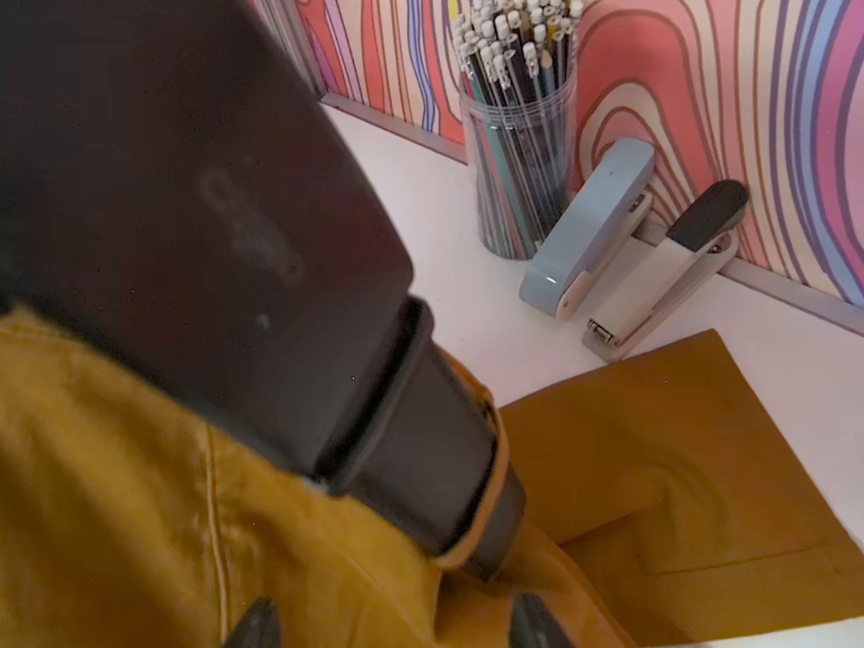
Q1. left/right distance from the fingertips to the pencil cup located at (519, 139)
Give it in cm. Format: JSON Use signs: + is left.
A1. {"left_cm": -8.4}

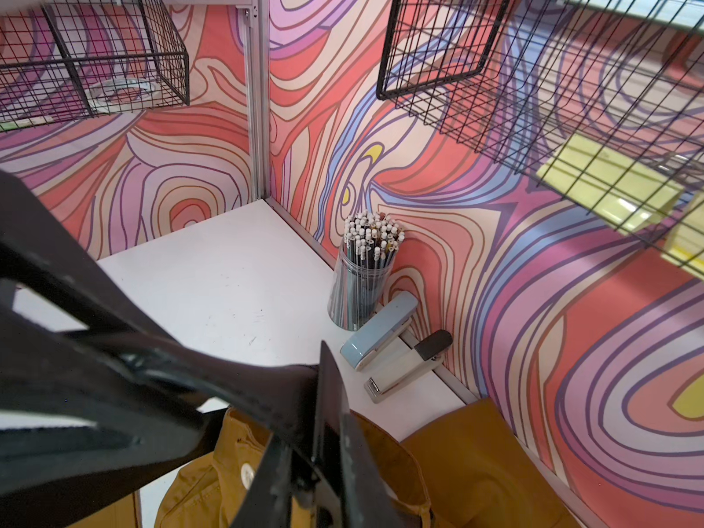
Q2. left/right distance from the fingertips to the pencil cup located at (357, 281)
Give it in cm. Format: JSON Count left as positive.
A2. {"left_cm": -5.0}

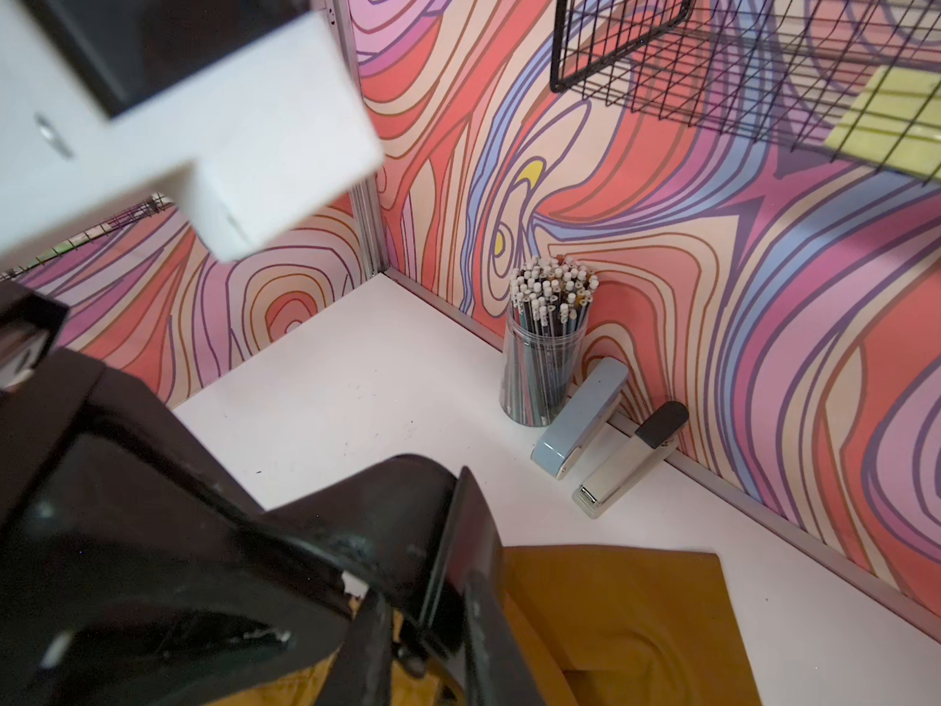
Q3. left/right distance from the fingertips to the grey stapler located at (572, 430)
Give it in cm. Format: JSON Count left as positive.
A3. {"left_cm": -15.2}

